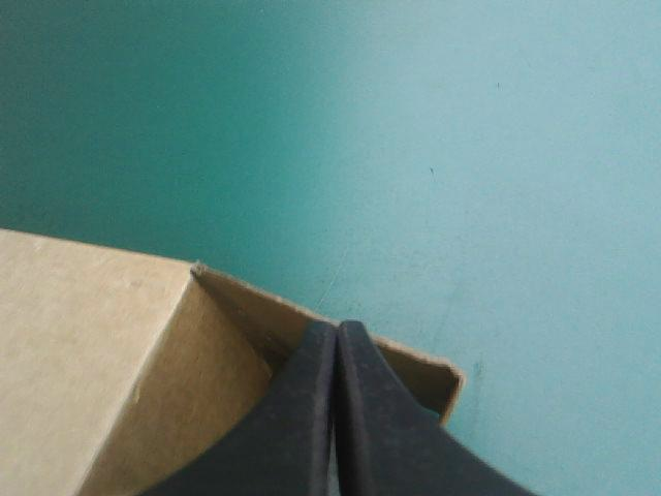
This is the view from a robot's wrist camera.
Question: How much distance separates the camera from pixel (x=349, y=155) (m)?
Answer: about 0.405m

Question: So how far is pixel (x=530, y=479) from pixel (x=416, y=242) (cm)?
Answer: about 16.4cm

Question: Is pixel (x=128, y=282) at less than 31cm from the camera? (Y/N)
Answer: Y

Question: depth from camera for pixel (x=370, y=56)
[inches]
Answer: about 17.1in

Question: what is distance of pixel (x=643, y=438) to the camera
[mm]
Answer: about 308mm

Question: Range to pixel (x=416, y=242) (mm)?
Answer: about 373mm

